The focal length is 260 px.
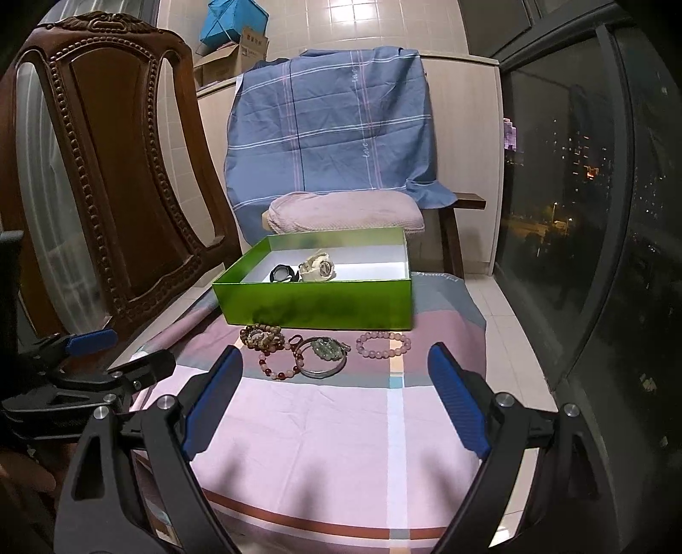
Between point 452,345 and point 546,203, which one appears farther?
point 546,203

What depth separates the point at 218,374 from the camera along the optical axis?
0.294ft

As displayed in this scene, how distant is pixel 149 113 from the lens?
27.9 centimetres

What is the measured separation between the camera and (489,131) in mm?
896

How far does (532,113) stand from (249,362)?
1.207 m

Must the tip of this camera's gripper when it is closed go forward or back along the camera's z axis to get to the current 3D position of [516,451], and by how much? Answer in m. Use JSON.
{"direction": "back", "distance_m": 0.081}

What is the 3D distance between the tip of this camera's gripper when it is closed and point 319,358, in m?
0.178

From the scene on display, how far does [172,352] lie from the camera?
30.8 cm

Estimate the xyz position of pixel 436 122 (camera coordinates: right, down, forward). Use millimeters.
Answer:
(430, -670, 938)

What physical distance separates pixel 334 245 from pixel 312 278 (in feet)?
0.281

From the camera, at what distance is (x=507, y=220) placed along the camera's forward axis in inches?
41.84

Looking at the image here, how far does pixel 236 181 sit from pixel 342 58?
73.5 centimetres

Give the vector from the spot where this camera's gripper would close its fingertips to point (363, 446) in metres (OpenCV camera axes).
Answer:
(0.021, 0.109, 0.061)

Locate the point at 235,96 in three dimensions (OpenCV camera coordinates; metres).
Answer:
(-0.495, -0.877, 0.980)

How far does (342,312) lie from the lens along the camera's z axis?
0.323 metres

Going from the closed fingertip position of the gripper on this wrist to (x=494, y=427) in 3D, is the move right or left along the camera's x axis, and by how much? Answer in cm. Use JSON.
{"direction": "right", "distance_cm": 4.8}

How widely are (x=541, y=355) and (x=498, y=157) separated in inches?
34.00

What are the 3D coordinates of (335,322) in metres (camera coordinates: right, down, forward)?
(-0.003, 0.058, 0.333)

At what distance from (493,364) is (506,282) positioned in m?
0.509

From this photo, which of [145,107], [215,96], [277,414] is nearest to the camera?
[277,414]

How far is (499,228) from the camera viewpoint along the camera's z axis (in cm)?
110.0

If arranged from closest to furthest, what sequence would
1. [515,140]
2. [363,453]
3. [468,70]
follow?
[363,453] < [468,70] < [515,140]

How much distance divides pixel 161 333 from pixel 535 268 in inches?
45.46

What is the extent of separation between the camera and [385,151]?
101.7 centimetres

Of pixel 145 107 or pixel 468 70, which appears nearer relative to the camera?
pixel 145 107

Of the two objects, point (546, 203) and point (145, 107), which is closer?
point (145, 107)

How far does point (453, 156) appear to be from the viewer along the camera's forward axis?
99.5 centimetres
